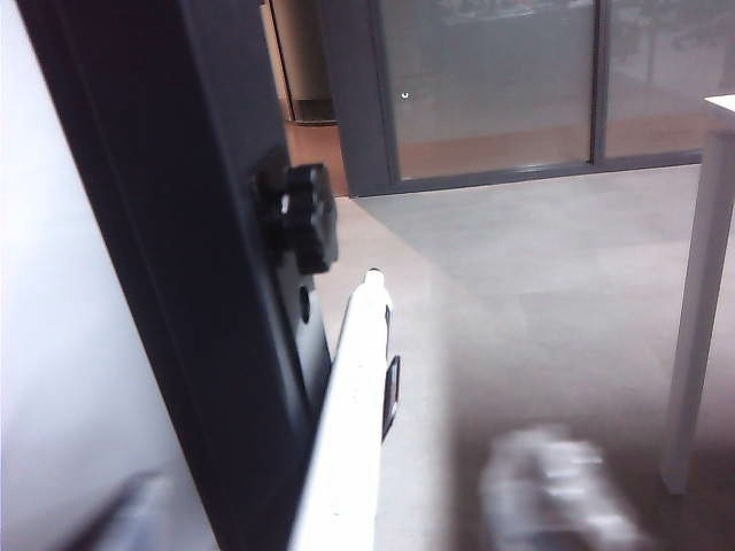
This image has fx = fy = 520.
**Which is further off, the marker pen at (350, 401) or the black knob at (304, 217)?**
the marker pen

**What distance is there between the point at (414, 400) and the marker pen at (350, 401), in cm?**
approx. 136.2 centimeters

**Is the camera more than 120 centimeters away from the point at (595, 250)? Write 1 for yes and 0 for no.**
1

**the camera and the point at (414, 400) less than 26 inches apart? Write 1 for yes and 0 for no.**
0

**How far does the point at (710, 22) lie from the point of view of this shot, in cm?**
approx. 226.1 centimeters

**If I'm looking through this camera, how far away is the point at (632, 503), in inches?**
approx. 43.1 inches

